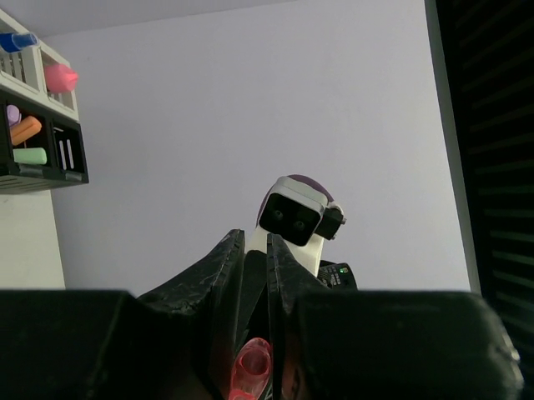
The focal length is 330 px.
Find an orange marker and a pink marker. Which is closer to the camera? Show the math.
Orange marker: pixel (30, 127), depth ≈ 44.8 cm
Pink marker: pixel (62, 78), depth ≈ 50.5 cm
Depths: 44.8 < 50.5
Closer: orange marker
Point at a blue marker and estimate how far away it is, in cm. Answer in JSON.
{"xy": [25, 42], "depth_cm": 43.3}
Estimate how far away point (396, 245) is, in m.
0.73
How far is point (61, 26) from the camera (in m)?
0.70
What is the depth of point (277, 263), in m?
0.10
